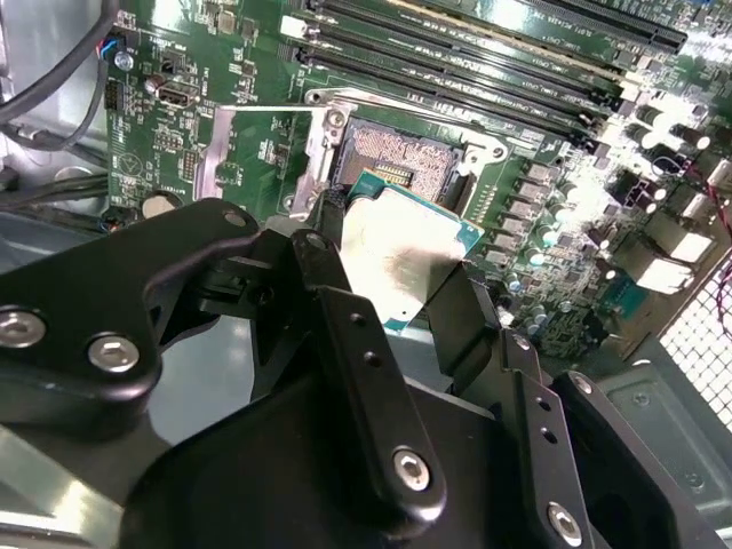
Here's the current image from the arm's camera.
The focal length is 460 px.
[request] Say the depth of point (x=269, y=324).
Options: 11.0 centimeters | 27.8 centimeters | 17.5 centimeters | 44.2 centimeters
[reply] 11.0 centimeters
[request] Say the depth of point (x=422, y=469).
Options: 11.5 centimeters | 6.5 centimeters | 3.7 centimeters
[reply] 6.5 centimeters
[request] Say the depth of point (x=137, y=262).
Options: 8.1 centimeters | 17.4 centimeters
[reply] 8.1 centimeters
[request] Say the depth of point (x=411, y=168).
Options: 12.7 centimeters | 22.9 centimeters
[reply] 22.9 centimeters
